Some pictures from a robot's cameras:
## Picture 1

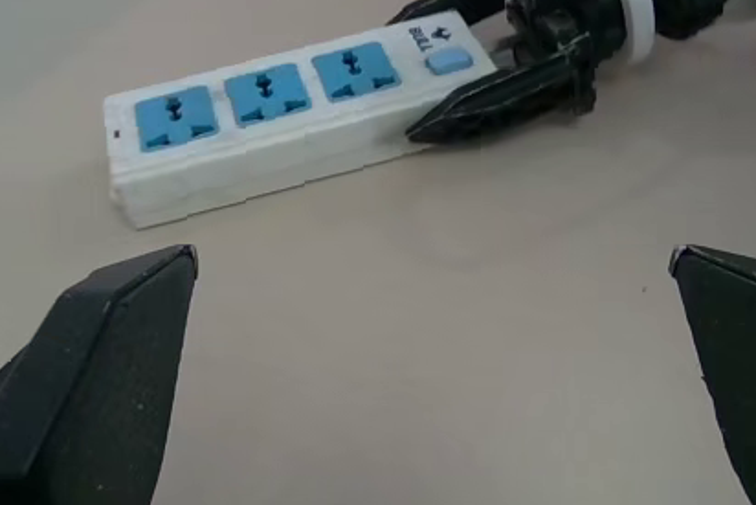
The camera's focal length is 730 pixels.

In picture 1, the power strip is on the left.
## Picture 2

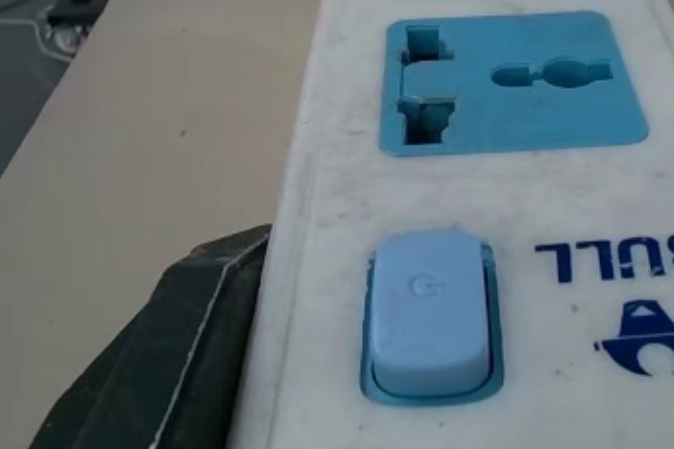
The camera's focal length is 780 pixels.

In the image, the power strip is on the right.
